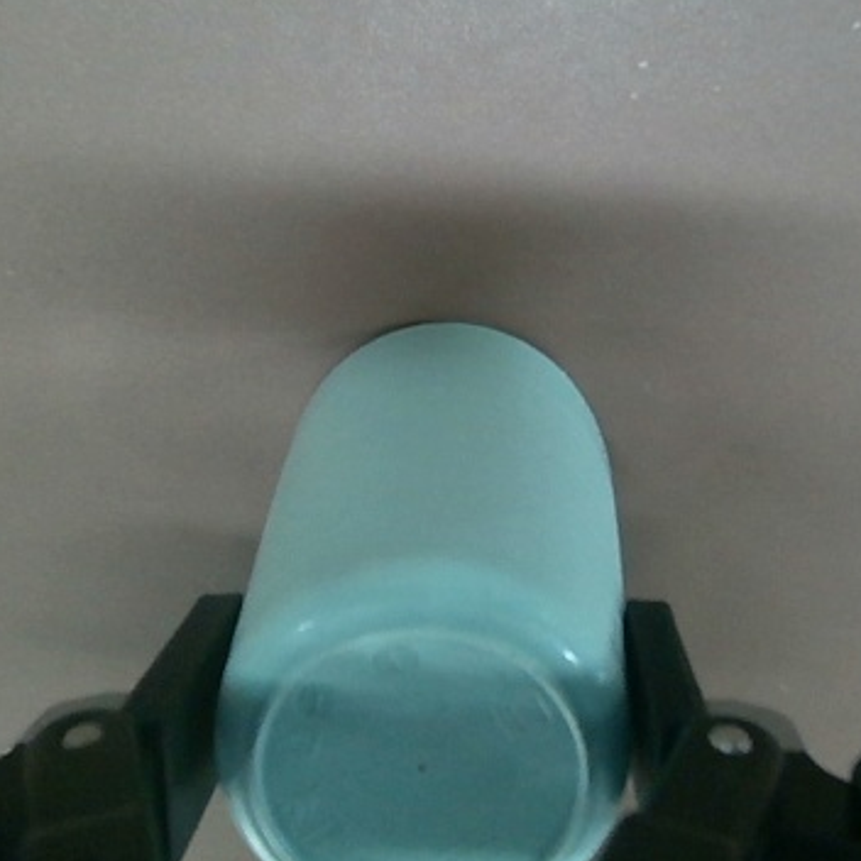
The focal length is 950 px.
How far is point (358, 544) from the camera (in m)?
0.129
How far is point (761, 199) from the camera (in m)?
0.189
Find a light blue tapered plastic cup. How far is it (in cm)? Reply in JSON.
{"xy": [424, 700], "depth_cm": 12.0}
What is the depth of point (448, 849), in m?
0.125
